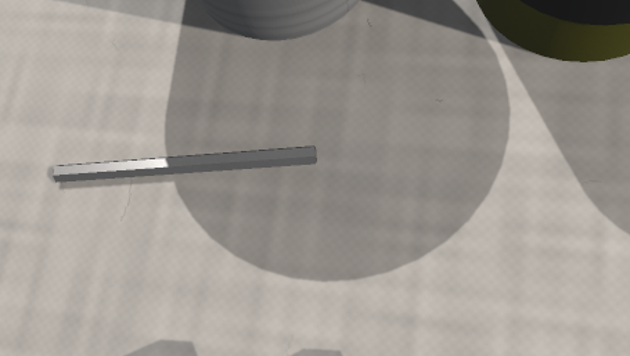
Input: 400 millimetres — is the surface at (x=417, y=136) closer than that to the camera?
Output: Yes.
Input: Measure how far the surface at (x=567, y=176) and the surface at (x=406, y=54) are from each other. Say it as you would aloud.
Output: Forty-seven millimetres.
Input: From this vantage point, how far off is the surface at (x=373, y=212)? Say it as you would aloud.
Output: One hundred forty-eight millimetres.
